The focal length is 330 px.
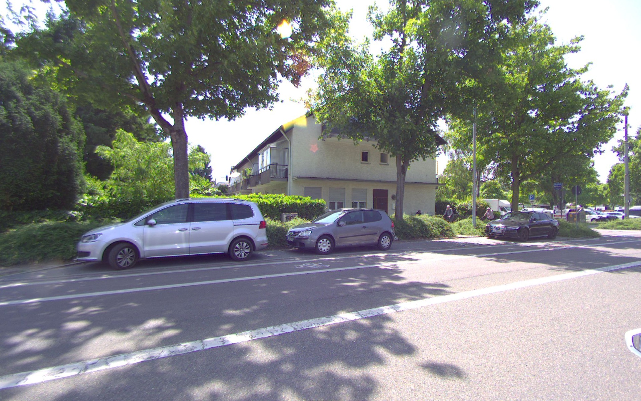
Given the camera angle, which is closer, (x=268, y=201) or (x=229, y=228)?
(x=229, y=228)

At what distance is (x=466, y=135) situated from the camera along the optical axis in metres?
21.3

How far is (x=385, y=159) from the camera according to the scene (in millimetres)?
25040

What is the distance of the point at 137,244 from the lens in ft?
26.4

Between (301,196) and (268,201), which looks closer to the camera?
(268,201)

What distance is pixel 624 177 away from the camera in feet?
106

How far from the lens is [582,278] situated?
6.70m

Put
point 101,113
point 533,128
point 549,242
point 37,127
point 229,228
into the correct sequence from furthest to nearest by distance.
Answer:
point 101,113
point 533,128
point 549,242
point 37,127
point 229,228

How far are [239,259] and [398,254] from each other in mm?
4836

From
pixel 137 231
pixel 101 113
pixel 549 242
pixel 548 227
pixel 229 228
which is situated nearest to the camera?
pixel 137 231

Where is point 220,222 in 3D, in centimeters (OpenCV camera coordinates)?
(-281, 50, 903)

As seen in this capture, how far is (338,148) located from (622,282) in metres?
18.5

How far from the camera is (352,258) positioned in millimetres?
9344

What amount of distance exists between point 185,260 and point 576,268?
385 inches

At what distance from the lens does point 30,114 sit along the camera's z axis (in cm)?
1173

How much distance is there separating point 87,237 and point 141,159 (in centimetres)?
668

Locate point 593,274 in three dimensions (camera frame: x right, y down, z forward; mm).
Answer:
(5844, 1481, 7098)

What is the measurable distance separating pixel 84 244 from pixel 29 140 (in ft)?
22.1

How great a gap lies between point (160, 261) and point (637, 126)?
43031 millimetres

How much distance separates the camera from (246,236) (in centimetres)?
959

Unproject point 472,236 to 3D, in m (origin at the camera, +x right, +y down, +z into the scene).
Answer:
(7.54, 1.62, 16.60)

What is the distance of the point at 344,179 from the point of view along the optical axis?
76.6 ft

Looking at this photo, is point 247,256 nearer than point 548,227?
Yes
